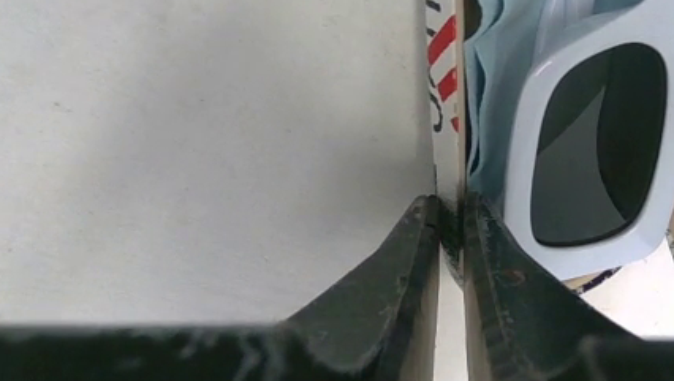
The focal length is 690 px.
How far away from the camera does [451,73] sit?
0.400 feet

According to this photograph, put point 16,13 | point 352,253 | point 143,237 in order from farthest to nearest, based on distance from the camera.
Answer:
point 352,253, point 143,237, point 16,13

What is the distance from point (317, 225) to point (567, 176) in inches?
2.06

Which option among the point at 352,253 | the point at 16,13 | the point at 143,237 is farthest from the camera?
the point at 352,253

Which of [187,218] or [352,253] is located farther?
[352,253]

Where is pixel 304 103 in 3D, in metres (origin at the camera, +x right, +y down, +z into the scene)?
(-0.006, -0.017, 0.132)

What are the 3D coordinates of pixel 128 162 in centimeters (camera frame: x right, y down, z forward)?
(-3.4, -0.5, 12.3)

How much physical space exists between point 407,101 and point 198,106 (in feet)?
0.141

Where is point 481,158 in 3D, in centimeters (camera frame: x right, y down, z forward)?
(2.8, -0.6, 13.1)

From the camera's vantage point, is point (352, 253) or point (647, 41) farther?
point (352, 253)

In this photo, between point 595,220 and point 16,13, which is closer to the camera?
point 16,13

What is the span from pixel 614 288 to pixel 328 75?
0.402 feet

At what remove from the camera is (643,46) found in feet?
0.385

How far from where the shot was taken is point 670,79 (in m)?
0.120

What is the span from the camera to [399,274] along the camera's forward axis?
0.324 feet

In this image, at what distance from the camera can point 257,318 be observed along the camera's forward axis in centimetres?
14.7

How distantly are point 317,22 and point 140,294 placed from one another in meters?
0.059

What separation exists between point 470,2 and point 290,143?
0.044 meters

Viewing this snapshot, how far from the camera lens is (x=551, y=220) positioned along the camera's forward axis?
0.450 ft

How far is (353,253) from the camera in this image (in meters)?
0.152

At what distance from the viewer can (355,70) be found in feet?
0.439

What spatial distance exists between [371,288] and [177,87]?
2.04 inches

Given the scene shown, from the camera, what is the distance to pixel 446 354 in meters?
0.178
